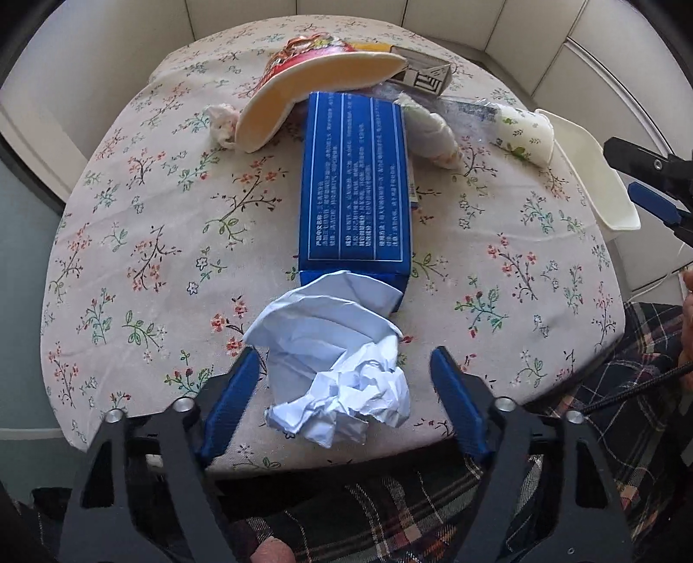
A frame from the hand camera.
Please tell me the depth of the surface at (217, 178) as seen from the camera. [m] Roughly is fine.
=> Estimated at 0.19 metres.
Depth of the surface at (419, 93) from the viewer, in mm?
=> Maybe 168 millimetres.
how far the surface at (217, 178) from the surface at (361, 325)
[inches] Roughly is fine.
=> Best guess: 7 inches.
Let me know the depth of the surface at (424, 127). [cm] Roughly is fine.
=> The surface at (424, 127) sits about 15 centimetres away.
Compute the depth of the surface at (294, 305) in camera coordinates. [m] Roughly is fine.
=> Its depth is about 0.11 metres.
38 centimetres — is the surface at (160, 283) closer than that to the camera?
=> Yep.
